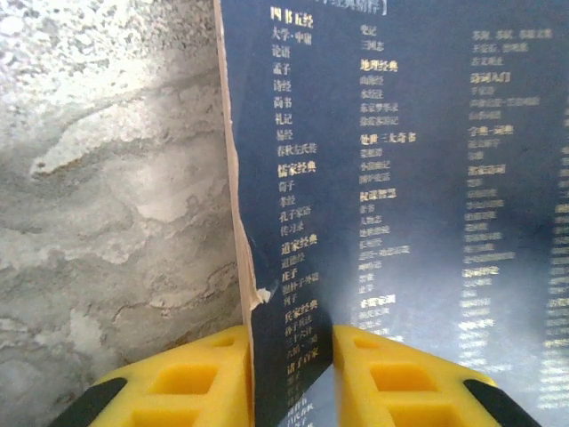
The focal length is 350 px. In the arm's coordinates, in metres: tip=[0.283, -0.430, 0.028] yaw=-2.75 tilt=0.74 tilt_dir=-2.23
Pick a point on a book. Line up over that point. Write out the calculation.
Book: pixel (401, 178)
Spot straight below the gripper: (293, 345)
Gap right in the image: about 0.028 m
Gap up in the image: about 0.045 m
Image right, in the arm's axes = (cos(yaw), sin(yaw)) = (cos(-2.75), sin(-2.75)) = (-0.924, -0.382)
Image up, in the arm's axes = (-sin(yaw), cos(yaw)) = (0.382, -0.924)
Move = gap right * image right + gap up * image up = 0.028 * (-0.924, -0.382) + 0.045 * (0.382, -0.924) = (-0.009, -0.052) m
New position = tip + move = (0.283, -0.430) + (-0.009, -0.052) = (0.274, -0.482) m
Length of the move = sqrt((-0.009)^2 + (-0.052)^2) = 0.053 m
Lined up before moving (within 0.02 m)? 0.053 >= 0.02, so no
